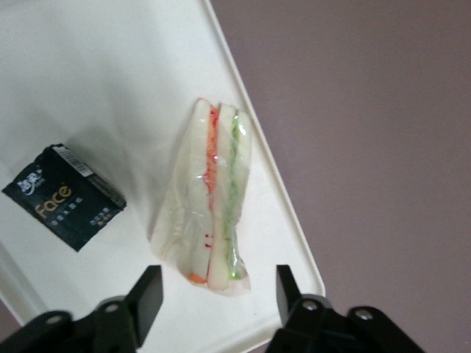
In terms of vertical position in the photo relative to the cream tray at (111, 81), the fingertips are further down.
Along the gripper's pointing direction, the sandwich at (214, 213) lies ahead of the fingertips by 5.5 cm.
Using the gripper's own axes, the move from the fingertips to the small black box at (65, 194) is 12.5 cm left, 3.1 cm up and 6.7 cm forward.
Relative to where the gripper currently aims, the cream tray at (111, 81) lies 9.7 cm left and 12.1 cm up.
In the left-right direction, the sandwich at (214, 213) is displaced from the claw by 0.8 cm left.
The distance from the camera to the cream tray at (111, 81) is 23.5 cm.
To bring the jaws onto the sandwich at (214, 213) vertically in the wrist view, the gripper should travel 2.0 cm up.
